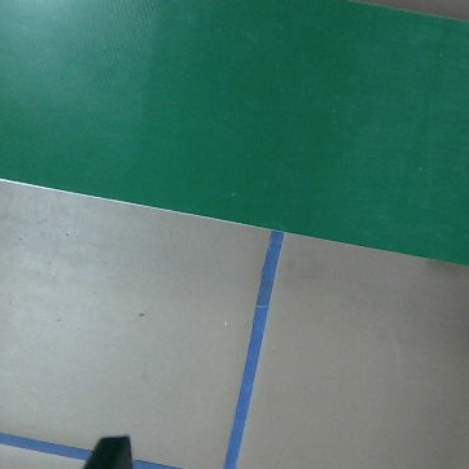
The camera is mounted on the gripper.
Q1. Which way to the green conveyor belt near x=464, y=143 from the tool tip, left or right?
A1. right

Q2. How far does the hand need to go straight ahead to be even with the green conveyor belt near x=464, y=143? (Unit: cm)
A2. 22.9

